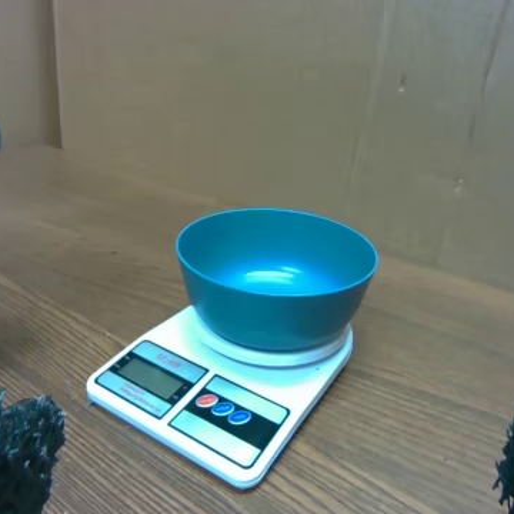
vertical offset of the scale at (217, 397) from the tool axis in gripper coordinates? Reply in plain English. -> For the arm to point straight at the scale at (217, 397), its up/down shift in the gripper's frame is 0.163 m down.
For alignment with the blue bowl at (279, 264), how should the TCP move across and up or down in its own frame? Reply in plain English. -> In the gripper's own frame, pointing the fingers straight at the blue bowl at (279, 264) calls for a shift of 0.012 m left and 0.131 m down.
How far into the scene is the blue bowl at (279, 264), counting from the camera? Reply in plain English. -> The blue bowl sits 0.466 m from the camera.
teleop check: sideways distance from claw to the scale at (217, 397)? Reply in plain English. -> To be in line with the scale, the fingertips should slide 0.053 m left.
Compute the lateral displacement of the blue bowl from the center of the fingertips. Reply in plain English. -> The off-center distance of the blue bowl from the gripper centerline is 0.012 m left.
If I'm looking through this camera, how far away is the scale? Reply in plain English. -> The estimated depth of the scale from the camera is 0.337 m.
